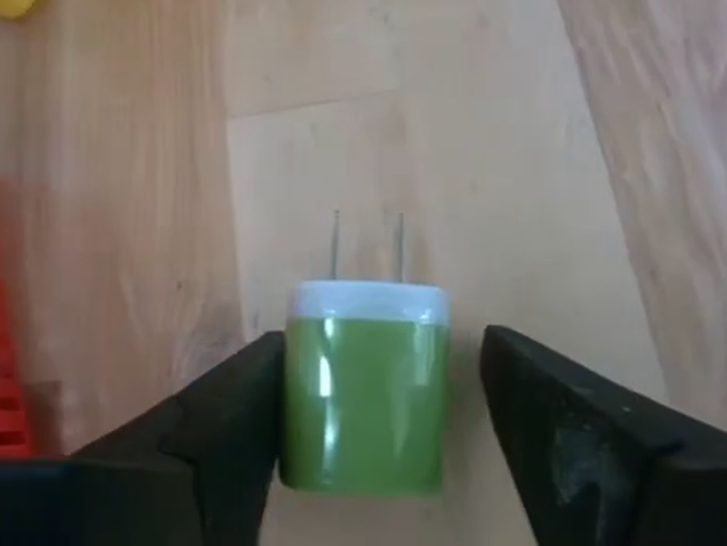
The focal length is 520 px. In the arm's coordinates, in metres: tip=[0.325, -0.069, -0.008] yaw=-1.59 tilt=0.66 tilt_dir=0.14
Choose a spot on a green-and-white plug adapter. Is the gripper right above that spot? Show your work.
Green-and-white plug adapter: pixel (367, 388)
Going straight down, the gripper lands at: (391, 353)
Error right in the picture: about -0.003 m
Error up in the picture: about -0.008 m
Picture right, in the arm's axes = (cos(yaw), sin(yaw)) = (cos(-1.59), sin(-1.59)) = (-0.019, -1.000)
Picture up, in the arm's axes = (-sin(yaw), cos(yaw)) = (1.000, -0.019)
Move = error right * picture right + error up * picture up = -0.003 * (-0.019, -1.000) + (-0.008) * (1.000, -0.019) = (-0.008, 0.003) m
New position = tip + move = (0.325, -0.069) + (-0.008, 0.003) = (0.317, -0.066) m
Length of the move = sqrt((-0.008)^2 + 0.003^2) = 0.009 m
Lined up (within 0.02 m)? 0.009 < 0.02, so yes
